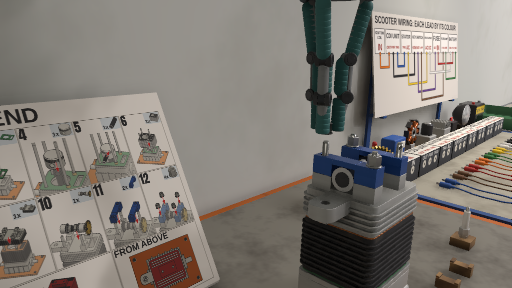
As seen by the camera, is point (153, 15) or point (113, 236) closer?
point (113, 236)

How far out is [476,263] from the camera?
700 millimetres

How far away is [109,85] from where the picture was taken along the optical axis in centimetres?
65.5

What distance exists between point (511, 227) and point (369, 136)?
0.528 meters

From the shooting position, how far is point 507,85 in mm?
2571

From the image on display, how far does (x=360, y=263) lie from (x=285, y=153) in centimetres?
57.6

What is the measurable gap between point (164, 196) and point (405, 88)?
3.300 feet

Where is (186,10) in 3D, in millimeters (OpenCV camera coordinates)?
(-122, -234, 734)

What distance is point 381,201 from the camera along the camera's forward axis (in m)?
0.459

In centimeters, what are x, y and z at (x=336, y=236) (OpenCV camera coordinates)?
(9.2, 10.6, 48.1)

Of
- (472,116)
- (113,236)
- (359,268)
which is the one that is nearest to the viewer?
(359,268)

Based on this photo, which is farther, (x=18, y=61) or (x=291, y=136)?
(x=291, y=136)

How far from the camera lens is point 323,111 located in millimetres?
458

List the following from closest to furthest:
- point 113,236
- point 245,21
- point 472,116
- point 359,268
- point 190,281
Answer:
point 359,268
point 113,236
point 190,281
point 245,21
point 472,116

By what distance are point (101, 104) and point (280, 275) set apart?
14.40 inches

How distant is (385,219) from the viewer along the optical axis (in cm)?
46.5

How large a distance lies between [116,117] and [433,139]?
1.141 metres

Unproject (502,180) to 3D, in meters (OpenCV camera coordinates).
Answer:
(0.666, 0.099, 1.133)

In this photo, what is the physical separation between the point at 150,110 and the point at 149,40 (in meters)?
0.134

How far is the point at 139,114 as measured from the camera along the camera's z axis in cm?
62.0

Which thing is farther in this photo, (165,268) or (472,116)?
(472,116)

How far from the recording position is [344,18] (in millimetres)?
1106

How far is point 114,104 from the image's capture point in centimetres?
59.8
